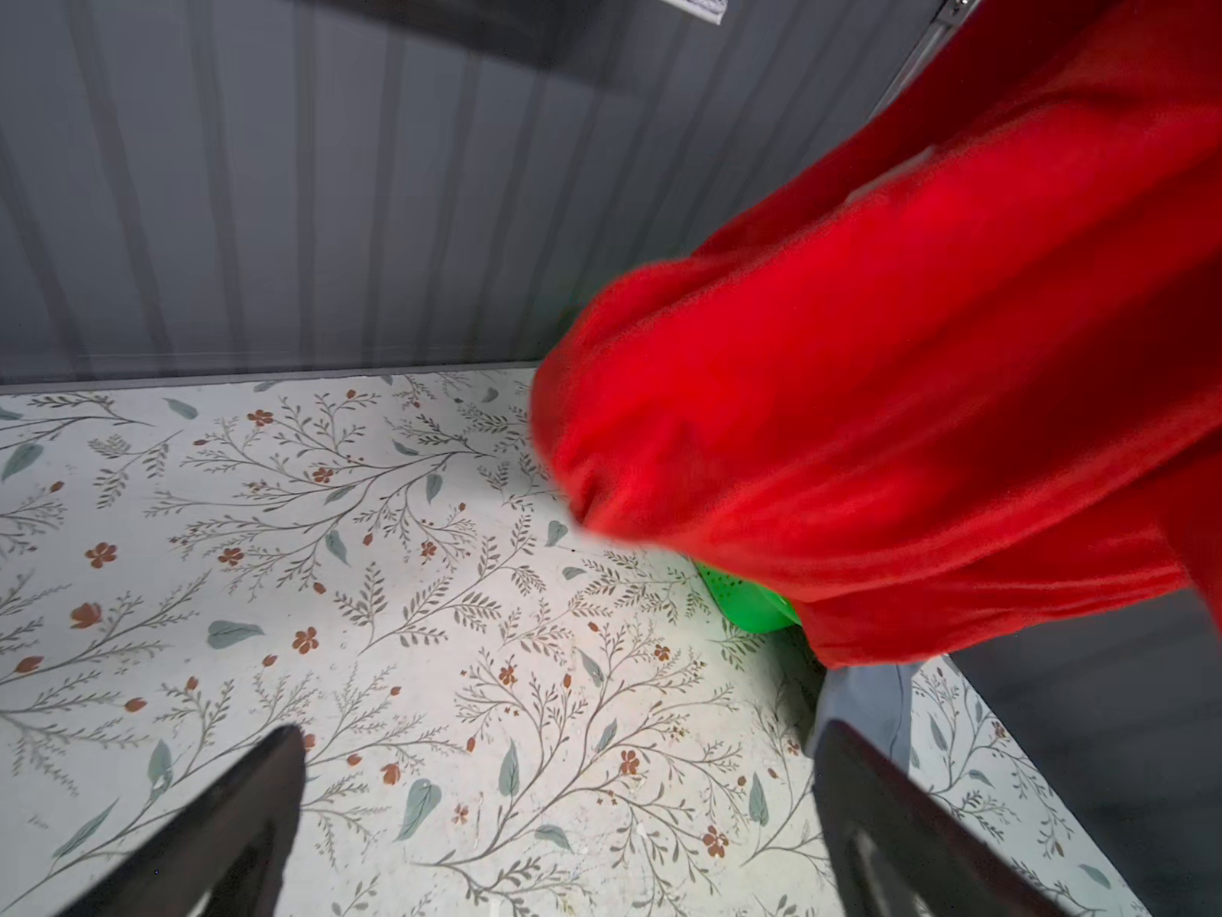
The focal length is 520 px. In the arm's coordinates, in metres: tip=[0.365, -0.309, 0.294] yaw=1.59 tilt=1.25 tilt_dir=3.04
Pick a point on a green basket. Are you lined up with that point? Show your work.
Green basket: at (752, 606)
Going straight down, the gripper lands at: (388, 912)
Error right in the image ≈ 0.261 m
Error up in the image ≈ 0.189 m
Image right, in the arm's axes = (cos(yaw), sin(yaw)) = (cos(1.59), sin(1.59)) = (-0.019, 1.000)
Image up, in the arm's axes = (-sin(yaw), cos(yaw)) = (-1.000, -0.019)
Move = error right × image right + error up × image up = 0.261 × (-0.019, 1.000) + 0.189 × (-1.000, -0.019) = (-0.194, 0.257) m
Target = tip + move = (0.365, -0.309) + (-0.194, 0.257) = (0.171, -0.052) m
Length of the move = √((-0.194)² + 0.257²) = 0.322 m
Lined up (within 0.02 m)? 0.322 ≥ 0.02, so no
